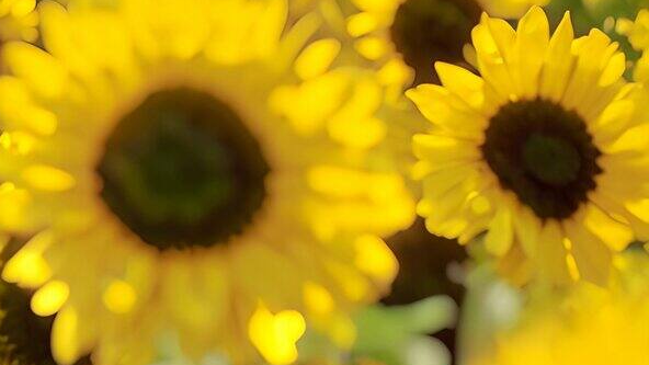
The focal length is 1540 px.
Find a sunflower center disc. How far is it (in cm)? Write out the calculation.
Location: (182, 170)
Edge pixels: (105, 144), (263, 198)
Span in pixels = √((263 - 105)² + (198 - 144)²) = 167 px
True span ≈ 5.9 cm
Distance = focal length × true span / span in pixels = 1540 × 5.9 / 167 = 54.4 cm
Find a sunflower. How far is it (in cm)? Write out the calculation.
Location: (191, 169)
Edge pixels: (0, 80), (391, 264)
Span in pixels = √((391 - 0)² + (264 - 80)²) = 432 px
True span ≈ 14.8 cm
Distance = focal length × true span / span in pixels = 1540 × 14.8 / 432 = 52.8 cm
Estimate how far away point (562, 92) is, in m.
0.600
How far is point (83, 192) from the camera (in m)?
0.527
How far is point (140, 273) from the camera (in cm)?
52.4
